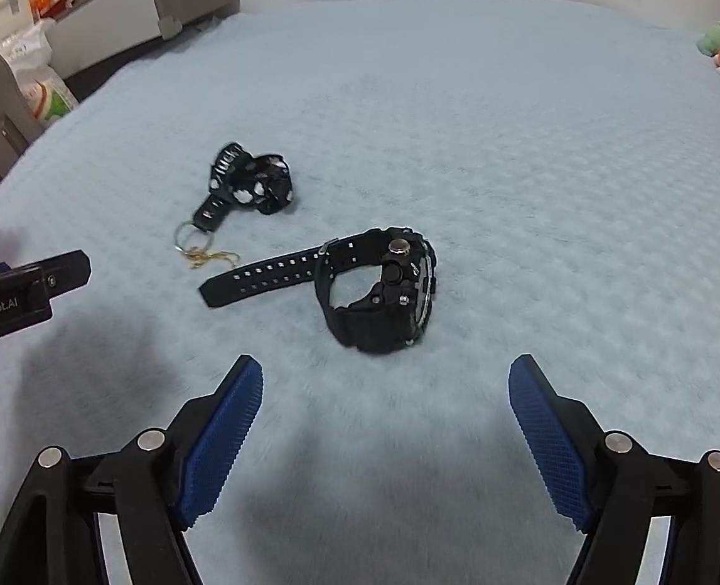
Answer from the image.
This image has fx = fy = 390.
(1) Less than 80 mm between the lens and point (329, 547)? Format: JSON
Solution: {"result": false}
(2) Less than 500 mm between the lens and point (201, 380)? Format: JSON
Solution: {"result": true}
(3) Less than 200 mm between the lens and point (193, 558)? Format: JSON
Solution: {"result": true}
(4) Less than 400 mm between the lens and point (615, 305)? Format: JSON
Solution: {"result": true}
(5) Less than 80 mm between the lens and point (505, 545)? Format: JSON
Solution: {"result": false}
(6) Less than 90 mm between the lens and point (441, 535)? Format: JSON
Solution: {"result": false}
